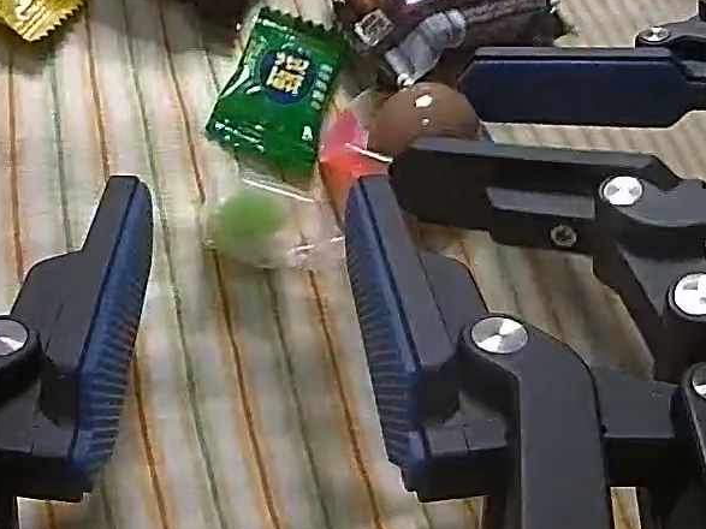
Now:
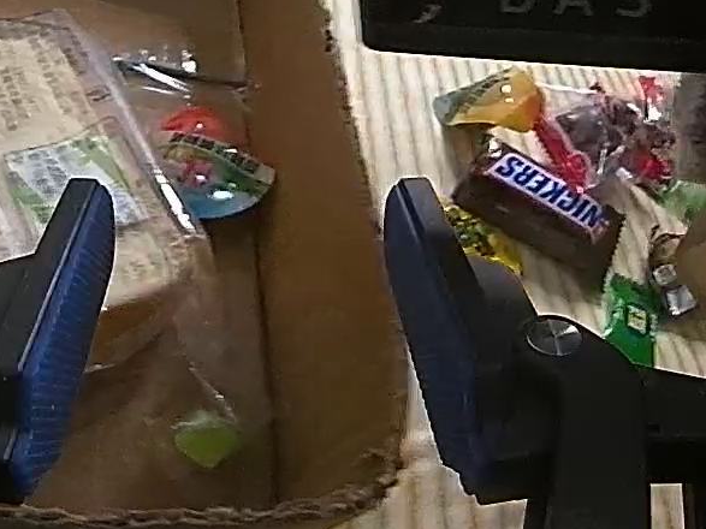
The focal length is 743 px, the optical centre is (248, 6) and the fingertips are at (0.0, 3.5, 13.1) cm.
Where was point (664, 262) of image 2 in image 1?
[368, 9]
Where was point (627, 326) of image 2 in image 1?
[266, 82]
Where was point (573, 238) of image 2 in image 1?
out of view
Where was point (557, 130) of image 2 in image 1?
out of view
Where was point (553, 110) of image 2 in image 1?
out of view
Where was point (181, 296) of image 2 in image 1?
out of view
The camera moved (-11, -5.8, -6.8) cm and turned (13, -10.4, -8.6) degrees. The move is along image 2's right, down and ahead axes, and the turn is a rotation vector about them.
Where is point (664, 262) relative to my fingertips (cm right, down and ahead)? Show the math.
In image 1: (368, 9)
Lens distortion: too large to triangulate
Estimated depth ≈ 25.4 cm
Right of the camera ≈ 16.9 cm
Down from the camera ≈ 10.4 cm
Offset = (right, down, depth) - fingertips = (16.9, 10.4, 25.4) - (0.0, 3.5, 13.1) = (16.9, 6.9, 12.3) cm
Between the fingers? no
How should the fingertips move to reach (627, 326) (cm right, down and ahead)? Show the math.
In image 1: (266, 82)
Lens distortion: too large to triangulate
Estimated depth ≈ 22.8 cm
Right of the camera ≈ 13.9 cm
Down from the camera ≈ 11.7 cm
Offset = (right, down, depth) - fingertips = (13.9, 11.7, 22.8) - (0.0, 3.5, 13.1) = (13.9, 8.2, 9.7) cm
Between the fingers? no
